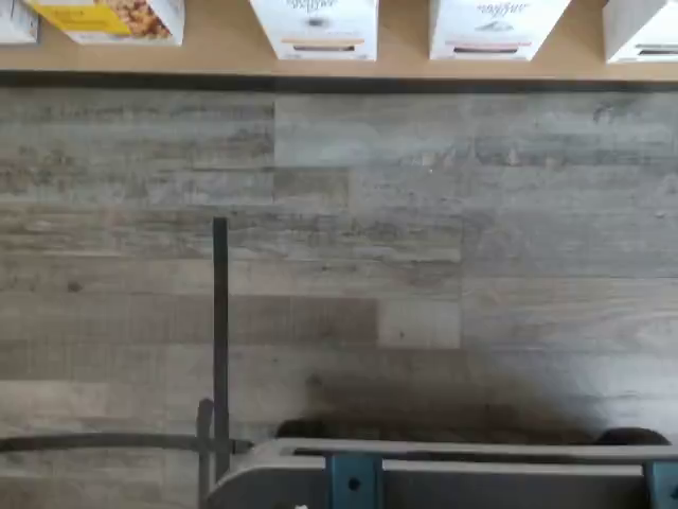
**Question:** Please estimate how far the surface at (589,294) lies from the surface at (366,137). (Unit: metres) Digits only.
**Answer:** 0.352

**Question:** Identify the one closer to the camera: the surface at (589,294) or the surface at (584,454).
**Answer:** surface at (584,454)

**Question:** Find the real distance, not the image one, between the surface at (584,454) and the surface at (340,76). (Unit: metres) Digits only.
**Answer:** 0.496

**Question:** Please tell me the depth of the surface at (366,137) as seen from the camera. (Unit: metres) Digits only.
**Answer:** 0.844

**Question:** Let me know whether the surface at (507,191) is farther from the camera than 2 meters. Write 1 for yes and 0 for no.
**Answer:** 0

**Question:** depth from camera for the surface at (237,374)
(Unit: metres) Digits only.
**Answer:** 0.847

